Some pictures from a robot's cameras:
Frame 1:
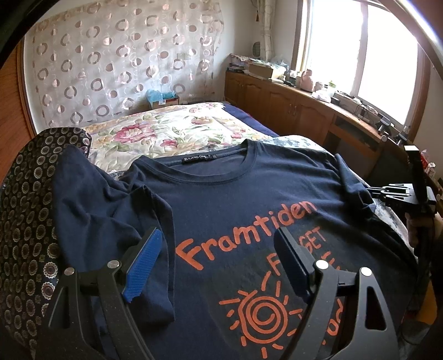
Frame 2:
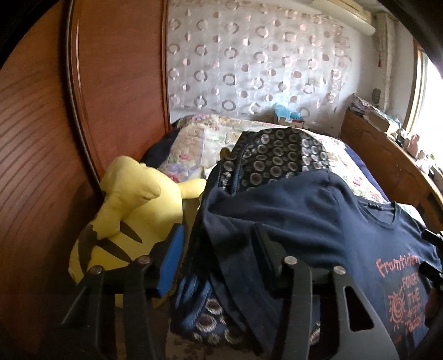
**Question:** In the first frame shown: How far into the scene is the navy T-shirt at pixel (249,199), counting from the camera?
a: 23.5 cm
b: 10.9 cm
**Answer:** a: 23.5 cm

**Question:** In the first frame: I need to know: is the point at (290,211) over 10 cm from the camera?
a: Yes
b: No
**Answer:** a: Yes

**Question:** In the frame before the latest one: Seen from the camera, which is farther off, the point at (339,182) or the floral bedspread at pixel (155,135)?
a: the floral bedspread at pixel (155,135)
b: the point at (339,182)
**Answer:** a: the floral bedspread at pixel (155,135)

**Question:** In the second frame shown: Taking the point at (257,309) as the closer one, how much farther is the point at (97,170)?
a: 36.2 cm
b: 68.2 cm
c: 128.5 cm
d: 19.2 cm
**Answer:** a: 36.2 cm

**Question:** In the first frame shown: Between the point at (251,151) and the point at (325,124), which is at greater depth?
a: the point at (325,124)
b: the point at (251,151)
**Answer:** a: the point at (325,124)

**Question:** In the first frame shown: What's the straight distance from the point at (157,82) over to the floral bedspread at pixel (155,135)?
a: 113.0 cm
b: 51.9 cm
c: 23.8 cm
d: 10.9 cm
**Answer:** a: 113.0 cm

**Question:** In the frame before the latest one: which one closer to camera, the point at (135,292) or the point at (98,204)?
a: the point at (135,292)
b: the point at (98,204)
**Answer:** a: the point at (135,292)

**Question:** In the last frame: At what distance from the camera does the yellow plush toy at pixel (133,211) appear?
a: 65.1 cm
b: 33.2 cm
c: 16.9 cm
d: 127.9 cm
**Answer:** b: 33.2 cm

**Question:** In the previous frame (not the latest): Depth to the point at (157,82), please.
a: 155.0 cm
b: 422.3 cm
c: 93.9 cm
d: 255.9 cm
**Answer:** a: 155.0 cm

